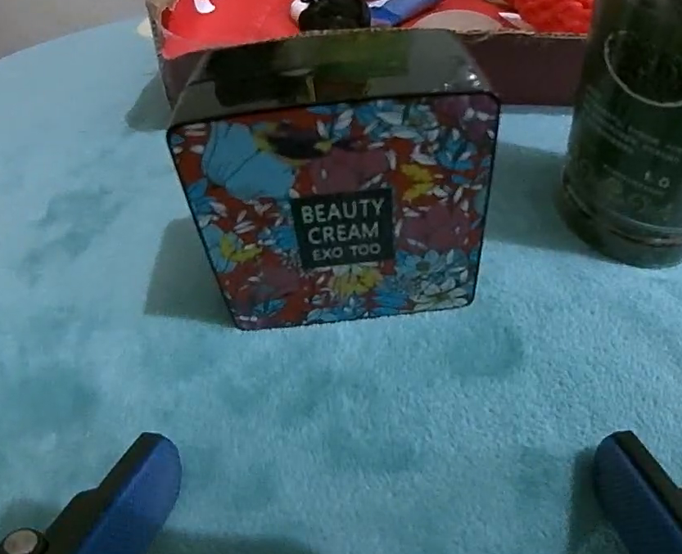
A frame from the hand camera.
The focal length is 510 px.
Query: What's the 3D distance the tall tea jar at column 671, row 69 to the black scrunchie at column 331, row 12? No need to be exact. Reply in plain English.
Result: Straight-line distance, the tall tea jar at column 671, row 69 to the black scrunchie at column 331, row 12: 17 centimeters.
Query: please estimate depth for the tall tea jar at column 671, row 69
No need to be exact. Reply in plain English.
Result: The camera is separated from the tall tea jar at column 671, row 69 by 10 centimeters.
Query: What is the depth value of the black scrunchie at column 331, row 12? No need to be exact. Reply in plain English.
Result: The depth of the black scrunchie at column 331, row 12 is 23 centimeters.
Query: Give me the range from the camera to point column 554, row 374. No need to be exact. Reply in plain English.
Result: The camera is separated from point column 554, row 374 by 12 centimeters.
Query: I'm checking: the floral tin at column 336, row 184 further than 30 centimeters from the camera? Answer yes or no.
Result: No
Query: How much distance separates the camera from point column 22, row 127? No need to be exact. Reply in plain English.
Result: Along the camera's viewing axis, point column 22, row 127 is 27 centimeters out.
